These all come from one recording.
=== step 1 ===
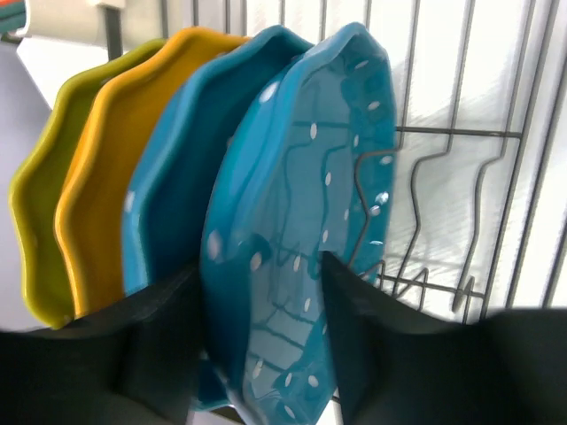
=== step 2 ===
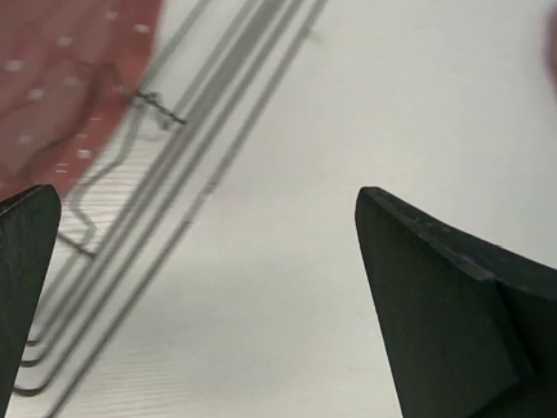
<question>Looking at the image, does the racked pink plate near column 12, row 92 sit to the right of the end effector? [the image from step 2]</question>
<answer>no</answer>
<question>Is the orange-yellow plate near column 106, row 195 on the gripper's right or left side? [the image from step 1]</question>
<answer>left</answer>
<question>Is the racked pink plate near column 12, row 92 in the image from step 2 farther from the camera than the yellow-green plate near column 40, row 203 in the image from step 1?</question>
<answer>yes</answer>
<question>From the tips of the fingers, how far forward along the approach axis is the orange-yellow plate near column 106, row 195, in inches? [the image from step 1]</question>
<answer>0.5</answer>
